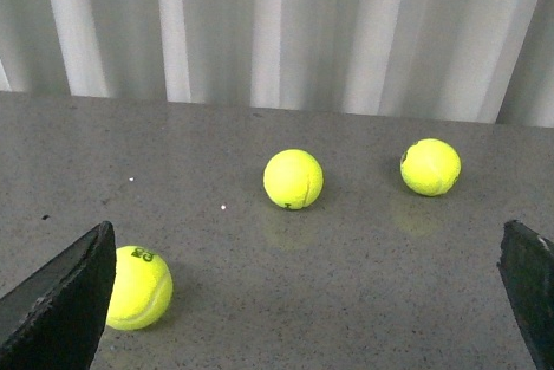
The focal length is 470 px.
Query: what in-plane offset gets the end effector aligned with the ball seen at (x=141, y=292) in the wrist cam view
Reply in plain English.
Result: Slide 0.10 m left and 0.21 m down.
Query: I need the approach-axis distance from the fingertips to the ball seen at (x=141, y=292). Reply in plain English.
Result: 0.18 m.
